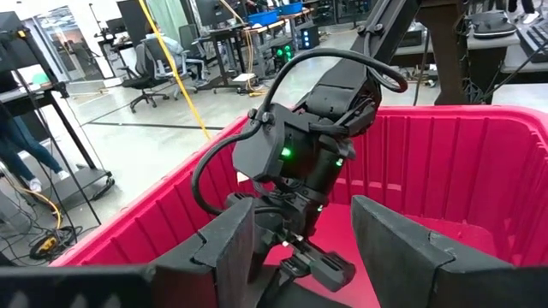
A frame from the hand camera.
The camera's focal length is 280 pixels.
Relative to my fingers, the bin at pixel (449, 163) is on my right.
Ignoring sideways offset, the bin at pixel (449, 163) is ahead of the fingertips along the gripper's axis by 12 in.
